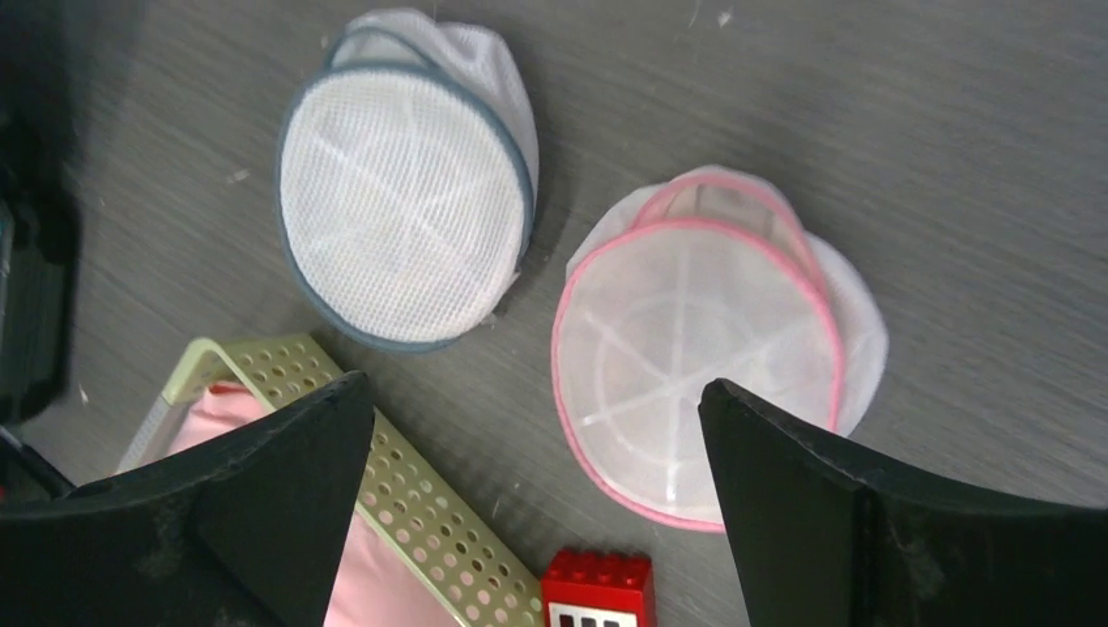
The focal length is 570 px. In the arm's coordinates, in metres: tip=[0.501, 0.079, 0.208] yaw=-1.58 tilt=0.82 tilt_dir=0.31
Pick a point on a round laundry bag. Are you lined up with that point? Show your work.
Round laundry bag: pixel (409, 144)
Where the gripper would land if lowered straight down: (632, 327)
Error right in the picture ≈ -0.127 m
Error up in the picture ≈ 0.099 m
Picture right, in the arm's axes = (cos(yaw), sin(yaw)) = (cos(-1.58), sin(-1.58)) = (-0.009, -1.000)
Picture up, in the arm's axes = (-sin(yaw), cos(yaw)) = (1.000, -0.009)
Move = error right · picture right + error up · picture up = -0.127 · (-0.009, -1.000) + 0.099 · (1.000, -0.009) = (0.100, 0.126) m
Target = tip + move = (0.501, 0.079) + (0.100, 0.126) = (0.601, 0.205) m
Distance to move = √(0.100² + 0.126²) = 0.161 m
Lined up (within 0.02 m)? 0.161 ≥ 0.02, so no
